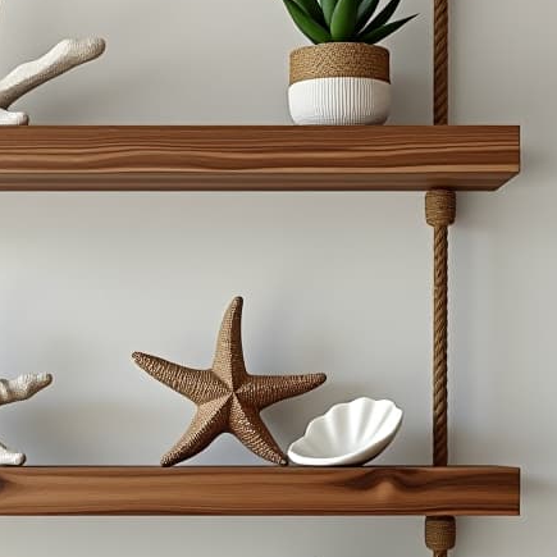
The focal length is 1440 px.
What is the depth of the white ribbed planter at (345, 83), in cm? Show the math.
Opposite edges: (288, 83), (390, 83)
True span ≈ 9.6 cm
Apparent span = 390 - 288 = 102 px
Distance = focal length · true span / apparent span = 1440 · 9.6 / 102 = 135.5 cm
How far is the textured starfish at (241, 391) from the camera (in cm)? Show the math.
Opposite edges: (148, 375), (326, 375)
True span ≈ 17.0 cm
Apparent span = 326 - 148 = 178 px
Distance = focal length · true span / apparent span = 1440 · 17.0 / 178 = 137.5 cm
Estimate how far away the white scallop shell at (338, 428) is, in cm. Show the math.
Opposite edges: (286, 452), (402, 420)
True span ≈ 11.7 cm
Apparent span = √((402 - 286)² + (452 - 420)²) = 120 px
Distance = focal length · true span / apparent span = 1440 · 11.7 / 120 = 140.4 cm
